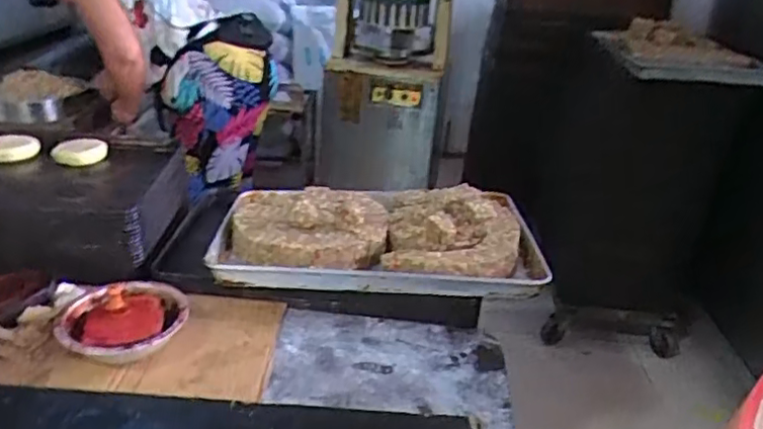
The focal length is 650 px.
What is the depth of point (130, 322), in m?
0.968
